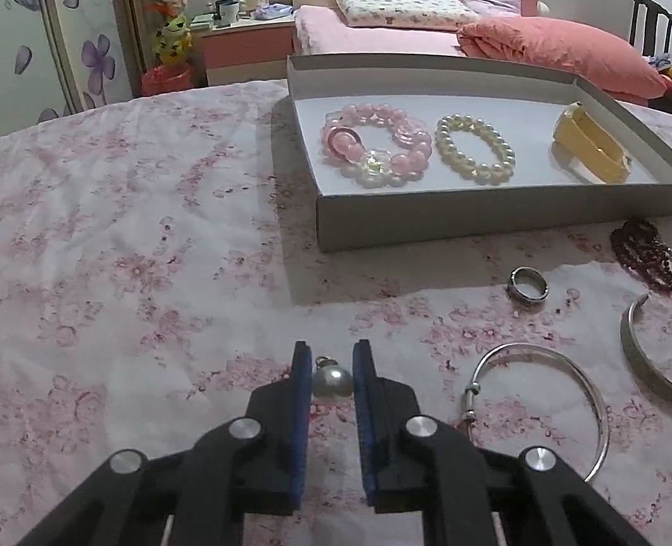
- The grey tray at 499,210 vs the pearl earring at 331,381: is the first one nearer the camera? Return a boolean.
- false
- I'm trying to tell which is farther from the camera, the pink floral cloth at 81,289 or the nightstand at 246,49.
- the nightstand
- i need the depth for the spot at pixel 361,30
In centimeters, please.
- 142.0 centimeters
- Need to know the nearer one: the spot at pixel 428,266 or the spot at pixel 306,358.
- the spot at pixel 306,358
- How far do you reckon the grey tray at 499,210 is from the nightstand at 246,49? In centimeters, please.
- 181.7 centimeters
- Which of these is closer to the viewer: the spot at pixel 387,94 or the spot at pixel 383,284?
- the spot at pixel 383,284
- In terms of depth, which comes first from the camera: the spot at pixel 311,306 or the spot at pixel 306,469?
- the spot at pixel 306,469
